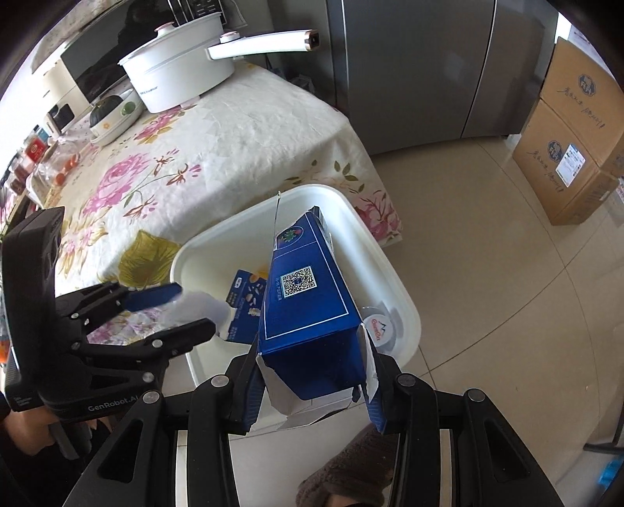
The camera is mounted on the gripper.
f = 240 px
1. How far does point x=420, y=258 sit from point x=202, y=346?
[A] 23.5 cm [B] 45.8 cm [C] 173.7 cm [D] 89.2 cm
[B]
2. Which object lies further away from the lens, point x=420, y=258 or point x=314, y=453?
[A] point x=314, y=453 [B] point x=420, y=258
[B]
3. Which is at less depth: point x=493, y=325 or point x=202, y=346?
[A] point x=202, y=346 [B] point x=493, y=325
[A]
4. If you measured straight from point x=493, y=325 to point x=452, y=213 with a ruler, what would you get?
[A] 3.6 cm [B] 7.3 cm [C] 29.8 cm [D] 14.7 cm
[C]
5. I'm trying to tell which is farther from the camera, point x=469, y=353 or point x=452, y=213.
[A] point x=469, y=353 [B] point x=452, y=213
[B]
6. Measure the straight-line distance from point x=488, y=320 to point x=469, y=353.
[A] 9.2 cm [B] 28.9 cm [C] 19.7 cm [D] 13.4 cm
[A]
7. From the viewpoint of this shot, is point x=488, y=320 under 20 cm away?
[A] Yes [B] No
[B]
